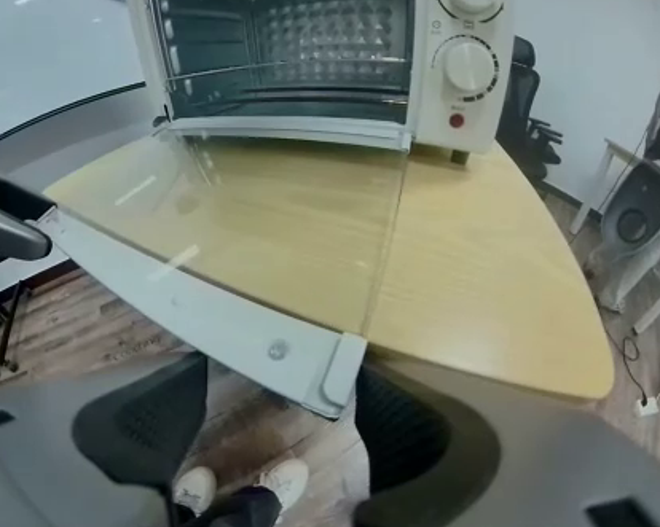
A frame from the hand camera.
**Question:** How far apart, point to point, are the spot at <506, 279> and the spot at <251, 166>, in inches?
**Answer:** It's about 8.5 inches.

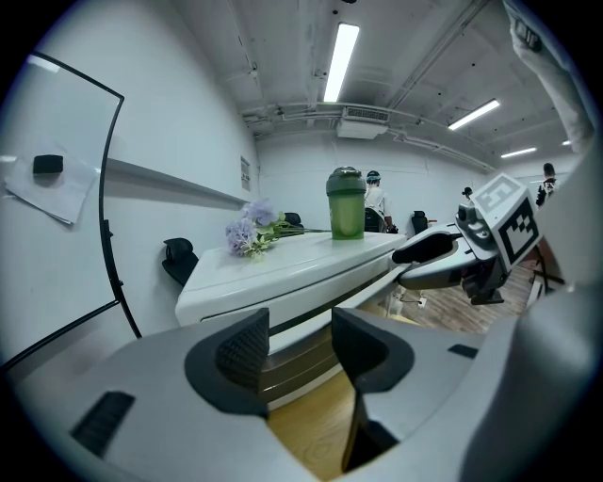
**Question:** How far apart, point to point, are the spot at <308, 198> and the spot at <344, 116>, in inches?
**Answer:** It's about 69.7 inches.

